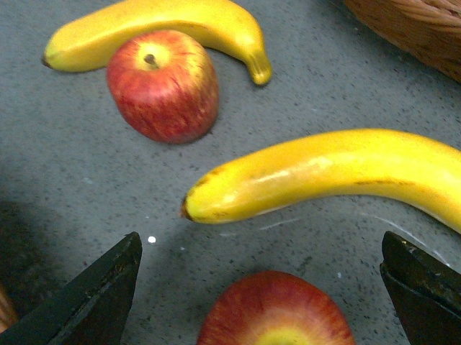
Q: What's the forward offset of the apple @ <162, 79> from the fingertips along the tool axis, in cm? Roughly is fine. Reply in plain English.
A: The axial distance from the jaws to the apple @ <162, 79> is 9 cm.
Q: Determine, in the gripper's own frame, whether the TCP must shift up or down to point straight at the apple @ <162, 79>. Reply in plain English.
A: In the tool frame, pointing straight at the apple @ <162, 79> requires the gripper to move up.
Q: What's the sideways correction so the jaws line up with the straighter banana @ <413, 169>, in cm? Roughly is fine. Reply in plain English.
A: Lining my fingers up with the straighter banana @ <413, 169> takes a sideways move of 9 cm right.
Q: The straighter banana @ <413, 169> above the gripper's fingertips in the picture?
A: Yes.
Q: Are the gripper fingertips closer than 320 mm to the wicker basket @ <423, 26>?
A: yes
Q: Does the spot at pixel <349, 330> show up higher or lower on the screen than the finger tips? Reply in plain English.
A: In the image, the spot at pixel <349, 330> appears lower than the finger tips.
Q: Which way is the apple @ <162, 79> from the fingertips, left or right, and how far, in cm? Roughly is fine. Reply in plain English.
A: The horizontal offset in the image from the tool tip to the apple @ <162, 79> is 5 cm left.
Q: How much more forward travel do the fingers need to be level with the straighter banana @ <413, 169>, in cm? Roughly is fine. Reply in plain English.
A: In the gripper's forward direction, the gap from the tips to the straighter banana @ <413, 169> measures 6 cm.
